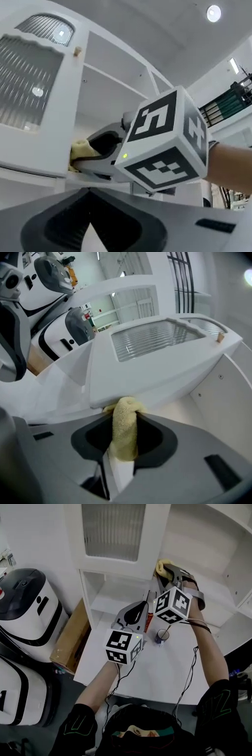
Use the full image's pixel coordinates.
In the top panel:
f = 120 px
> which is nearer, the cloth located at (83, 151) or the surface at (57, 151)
surface at (57, 151)
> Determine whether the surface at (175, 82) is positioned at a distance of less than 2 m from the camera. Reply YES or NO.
NO
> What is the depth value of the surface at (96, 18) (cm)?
264.1
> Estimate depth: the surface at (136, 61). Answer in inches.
25.9
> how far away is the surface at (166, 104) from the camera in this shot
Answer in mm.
118
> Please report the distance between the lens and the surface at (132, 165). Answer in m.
0.108
